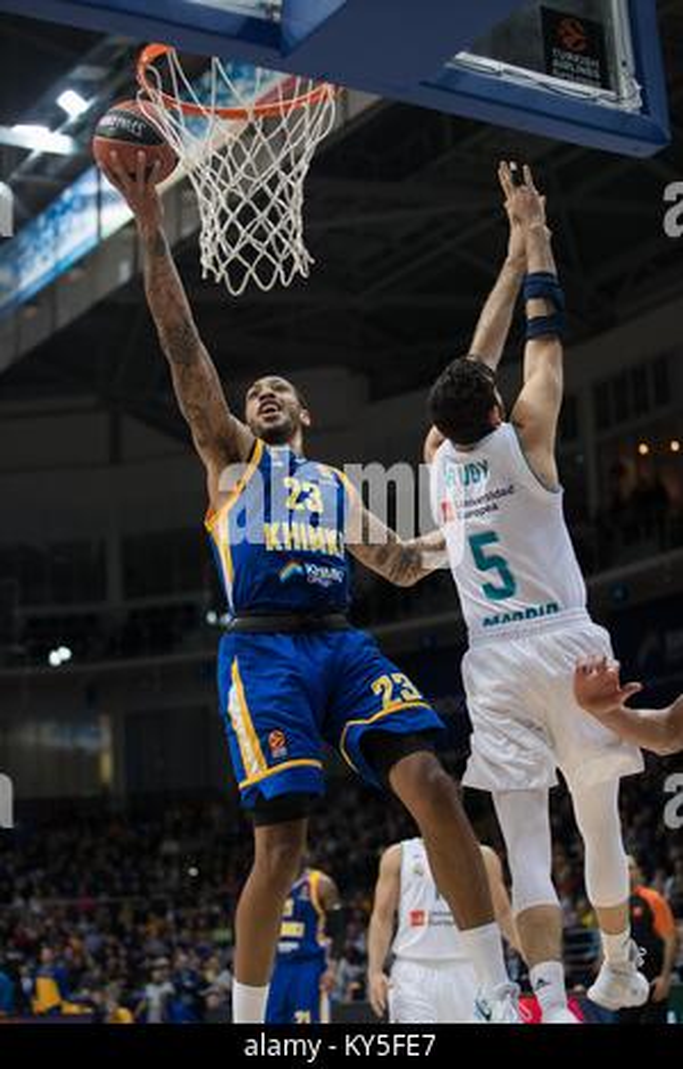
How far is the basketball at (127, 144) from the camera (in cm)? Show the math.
Edge pixels: (93, 151), (175, 152)
Physical size ≈ 29.1 cm
Size in pixels = sqrt((175 - 93)^2 + (152 - 151)^2) = 82 px
Focal length ≈ 1610 px
Depth = focal length * physical size / size in pixels = 1610 * 29.1 / 82 = 571.4 cm
